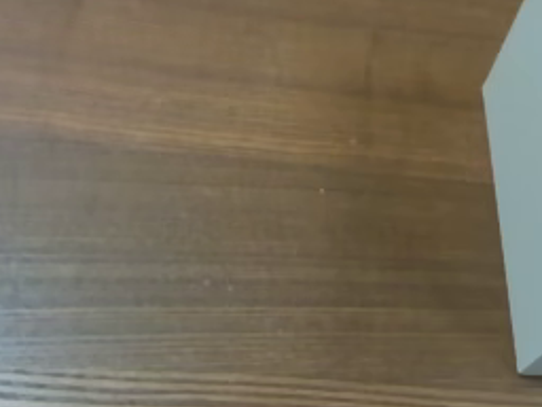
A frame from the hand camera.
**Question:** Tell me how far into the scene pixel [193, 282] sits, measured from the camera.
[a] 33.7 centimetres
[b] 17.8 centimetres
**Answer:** a

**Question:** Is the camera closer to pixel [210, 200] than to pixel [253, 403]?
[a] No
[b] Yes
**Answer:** a

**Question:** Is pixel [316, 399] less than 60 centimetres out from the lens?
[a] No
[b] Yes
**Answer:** b

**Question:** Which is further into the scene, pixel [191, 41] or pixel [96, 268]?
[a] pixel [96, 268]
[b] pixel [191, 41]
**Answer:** b

